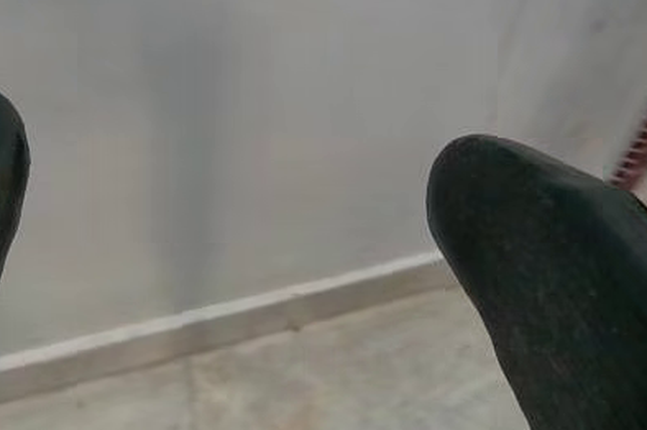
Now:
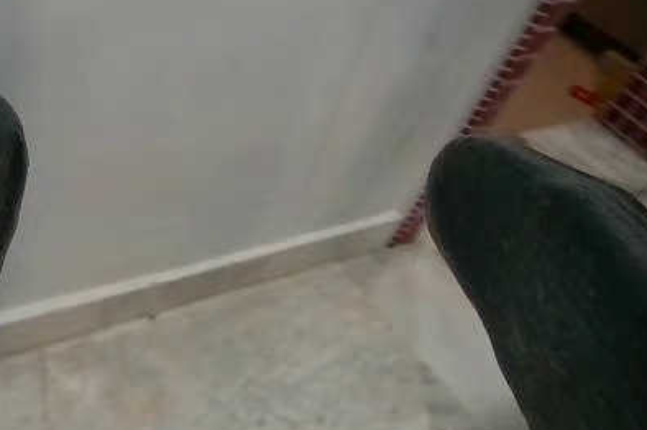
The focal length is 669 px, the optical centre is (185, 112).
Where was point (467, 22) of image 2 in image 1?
[640, 1]
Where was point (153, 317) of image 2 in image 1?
[298, 329]
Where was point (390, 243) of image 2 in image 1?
hidden
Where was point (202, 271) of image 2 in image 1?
[349, 283]
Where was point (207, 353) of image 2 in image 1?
[358, 369]
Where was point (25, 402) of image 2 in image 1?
[173, 411]
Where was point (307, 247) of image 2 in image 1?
hidden
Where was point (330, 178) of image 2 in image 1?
hidden
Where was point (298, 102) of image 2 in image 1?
[439, 103]
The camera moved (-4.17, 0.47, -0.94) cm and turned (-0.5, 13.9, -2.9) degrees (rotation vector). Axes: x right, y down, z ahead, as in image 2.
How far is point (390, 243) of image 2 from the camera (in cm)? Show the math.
In image 1: hidden, so can't triangulate
Depth by eye ≈ 125.7 cm
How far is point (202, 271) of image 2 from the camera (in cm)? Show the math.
In image 1: (349, 283)
Lens distortion: small
With the camera's turn undone = (349, 283) rotated by (0.5, -13.9, 2.9) degrees = (175, 276)
Disparity in x = 175 − 202 = -27 px
Pixels from centre = 175 − 185 = -10 px
Depth = (focal length × move right − pixels from centre × move ahead) ÷ disparity = (669 × (-4.17) − (-10) × (-0.94)) ÷ (-27) = (-2789.73 − 9.4) ÷ (-27) = -2799.13 ÷ (-27) = 103.7 cm
